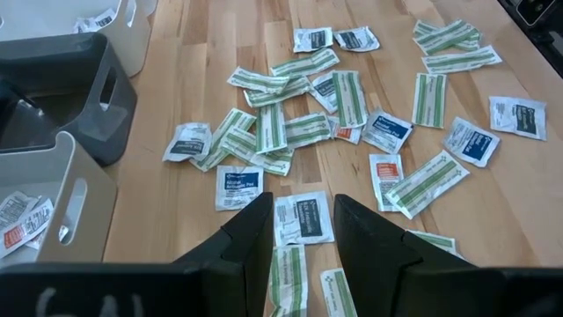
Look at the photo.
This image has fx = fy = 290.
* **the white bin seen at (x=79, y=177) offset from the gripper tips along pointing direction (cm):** 13.1
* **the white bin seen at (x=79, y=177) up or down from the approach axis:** down
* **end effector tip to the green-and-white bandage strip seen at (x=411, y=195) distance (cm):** 20.9
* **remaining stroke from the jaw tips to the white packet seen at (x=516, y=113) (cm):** 22.6
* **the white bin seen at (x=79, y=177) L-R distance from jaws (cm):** left: 19.0
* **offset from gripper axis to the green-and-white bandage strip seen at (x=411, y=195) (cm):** right: 11.6, down: 7.3
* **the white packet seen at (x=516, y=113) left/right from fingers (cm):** right: 25.6
